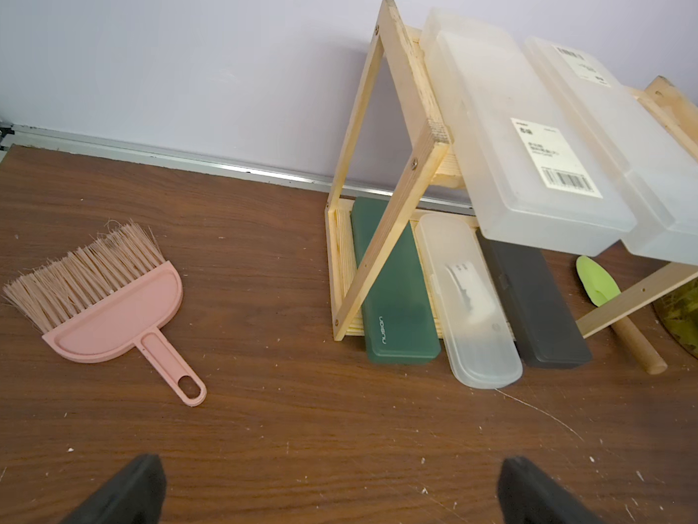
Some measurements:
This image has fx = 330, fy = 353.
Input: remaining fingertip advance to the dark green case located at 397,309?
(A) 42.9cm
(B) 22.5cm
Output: (B)
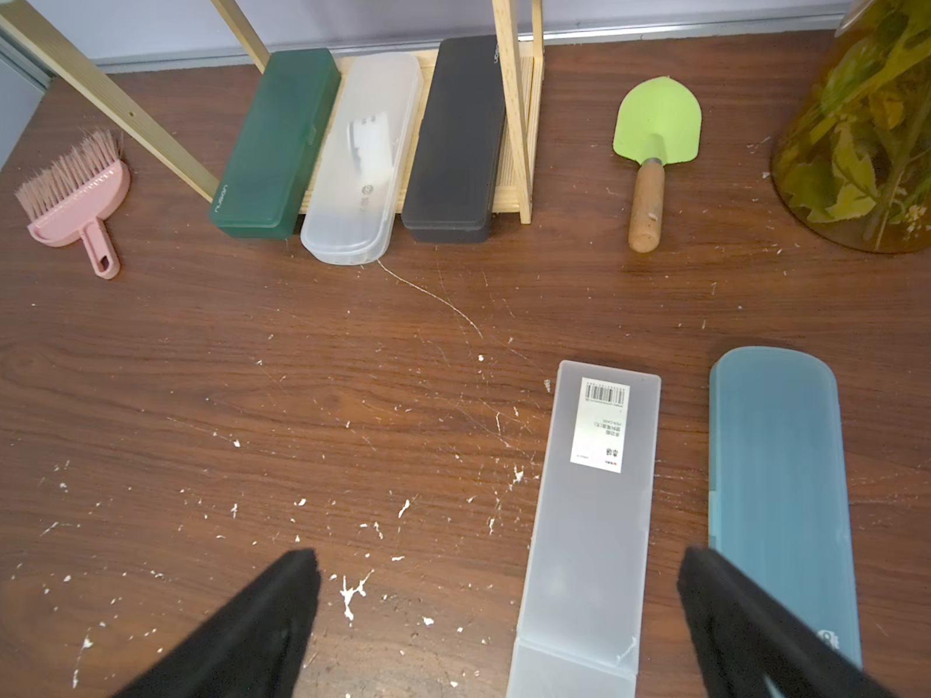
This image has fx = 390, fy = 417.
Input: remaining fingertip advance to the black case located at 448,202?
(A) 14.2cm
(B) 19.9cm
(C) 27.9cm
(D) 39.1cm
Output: (C)
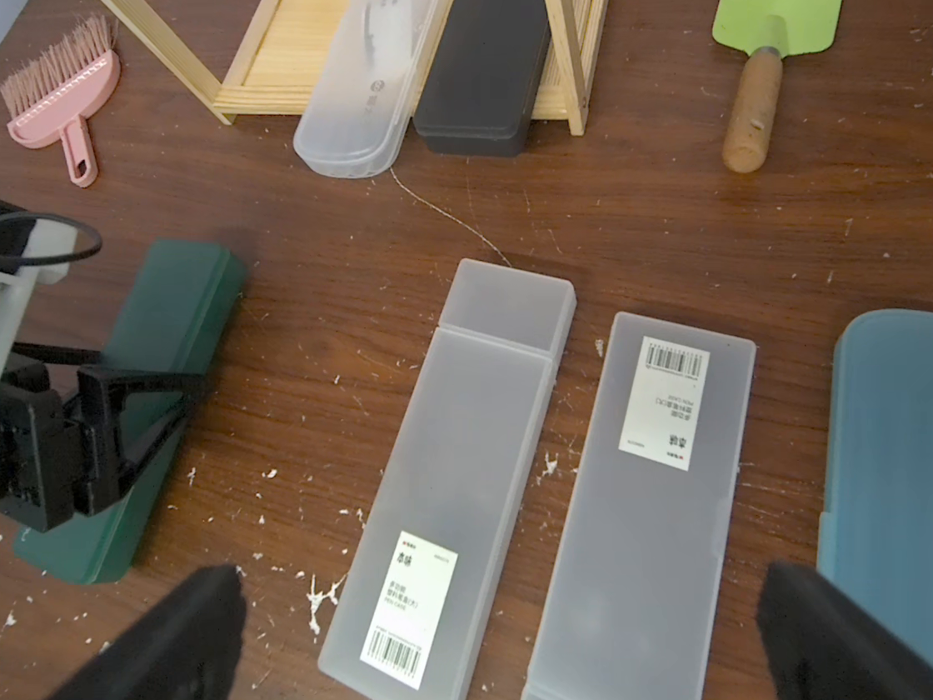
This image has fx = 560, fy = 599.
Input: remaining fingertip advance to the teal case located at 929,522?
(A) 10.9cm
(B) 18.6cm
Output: (A)
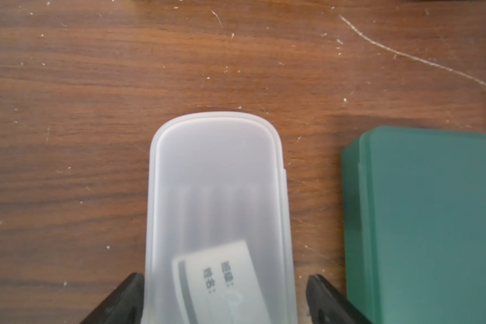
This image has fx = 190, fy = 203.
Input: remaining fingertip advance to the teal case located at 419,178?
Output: 2.3cm.
